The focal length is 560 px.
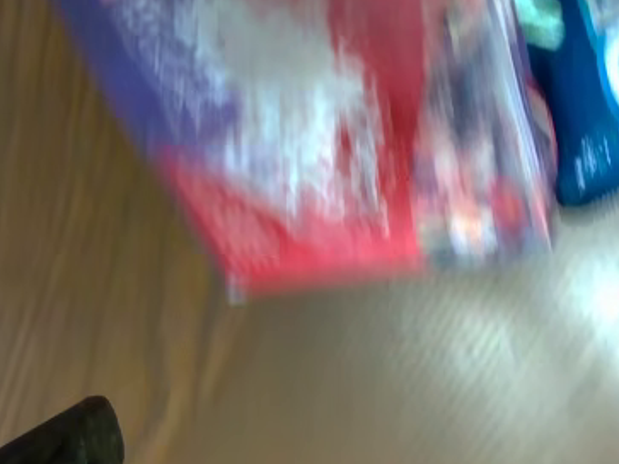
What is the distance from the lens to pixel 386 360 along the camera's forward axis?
26.4 cm

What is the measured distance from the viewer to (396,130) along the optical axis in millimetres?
141

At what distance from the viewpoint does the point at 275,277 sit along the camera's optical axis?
18.8 cm

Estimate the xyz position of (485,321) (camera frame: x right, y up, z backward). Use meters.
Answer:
(0.082, -0.042, -0.250)

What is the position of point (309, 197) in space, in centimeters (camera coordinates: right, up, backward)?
(0.1, 1.0, -15.9)

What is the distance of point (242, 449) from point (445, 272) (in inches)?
5.60

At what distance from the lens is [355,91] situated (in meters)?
0.139

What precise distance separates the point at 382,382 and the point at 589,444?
0.376ft

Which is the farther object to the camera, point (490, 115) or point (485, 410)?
point (485, 410)

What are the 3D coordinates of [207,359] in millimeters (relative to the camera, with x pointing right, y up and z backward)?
(-48, -61, -274)

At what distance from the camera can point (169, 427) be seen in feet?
0.956

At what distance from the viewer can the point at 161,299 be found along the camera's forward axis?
0.264m

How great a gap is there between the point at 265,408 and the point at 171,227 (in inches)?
4.03

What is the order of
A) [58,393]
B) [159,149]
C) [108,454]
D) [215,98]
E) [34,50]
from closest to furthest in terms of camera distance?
[108,454] → [215,98] → [159,149] → [34,50] → [58,393]

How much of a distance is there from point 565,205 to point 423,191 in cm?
8.6

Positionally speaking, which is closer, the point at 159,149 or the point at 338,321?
the point at 159,149

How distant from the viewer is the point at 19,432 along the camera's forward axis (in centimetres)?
30.2

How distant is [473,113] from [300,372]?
0.578ft

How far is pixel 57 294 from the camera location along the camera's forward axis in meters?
0.269

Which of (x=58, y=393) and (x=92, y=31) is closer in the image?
(x=92, y=31)

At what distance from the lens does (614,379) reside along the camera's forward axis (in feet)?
0.834

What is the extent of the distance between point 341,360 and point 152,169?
0.122 m

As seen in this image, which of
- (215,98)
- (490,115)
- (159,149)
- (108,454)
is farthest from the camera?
(159,149)
